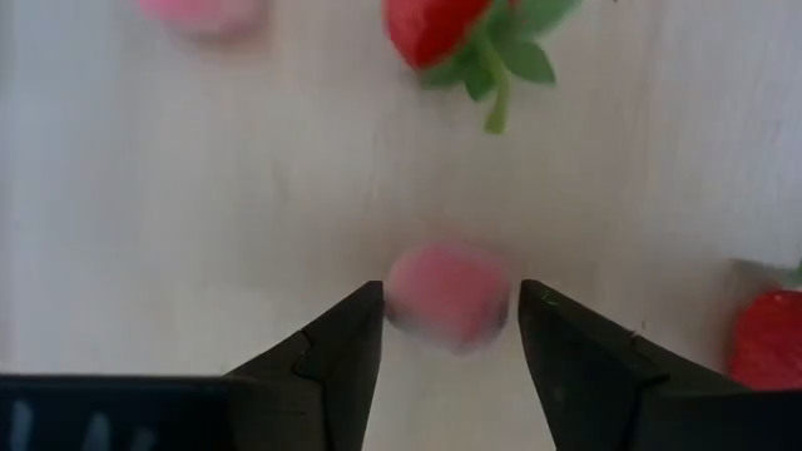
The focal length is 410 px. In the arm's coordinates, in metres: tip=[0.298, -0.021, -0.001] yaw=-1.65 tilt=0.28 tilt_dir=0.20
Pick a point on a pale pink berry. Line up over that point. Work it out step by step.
Pale pink berry: pixel (447, 291)
Going straight down, the gripper lands at: (442, 300)
Gap right in the picture ≈ 0.002 m
Gap up in the picture ≈ 0.003 m
Picture right, in the arm's axes = (cos(yaw), sin(yaw)) = (cos(-1.65), sin(-1.65)) = (-0.079, -0.997)
Picture up, in the arm's axes = (-sin(yaw), cos(yaw)) = (0.997, -0.079)
Move = gap right × picture right + gap up × picture up = 0.002 × (-0.079, -0.997) + 0.003 × (0.997, -0.079) = (0.003, -0.002) m
New position = tip + move = (0.298, -0.021) + (0.003, -0.002) = (0.301, -0.023) m
Length of the move = √(0.003² + (-0.002)²) = 0.004 m
Lined up to begin with (within 0.02 m)? 0.004 < 0.02, so yes
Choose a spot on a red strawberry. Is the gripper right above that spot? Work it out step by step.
Red strawberry: pixel (431, 25)
Going straight down, the gripper lands at: (442, 300)
Gap right in the picture ≈ -0.002 m
Gap up in the picture ≈ 0.065 m
Picture right, in the arm's axes = (cos(yaw), sin(yaw)) = (cos(-1.65), sin(-1.65)) = (-0.079, -0.997)
Picture up, in the arm's axes = (-sin(yaw), cos(yaw)) = (0.997, -0.079)
Move = gap right × picture right + gap up × picture up = -0.002 × (-0.079, -0.997) + 0.065 × (0.997, -0.079) = (0.065, -0.003) m
New position = tip + move = (0.298, -0.021) + (0.065, -0.003) = (0.363, -0.024) m
Length of the move = √(0.065² + (-0.003)²) = 0.065 m
Lined up (within 0.02 m)? 0.065 ≥ 0.02, so no
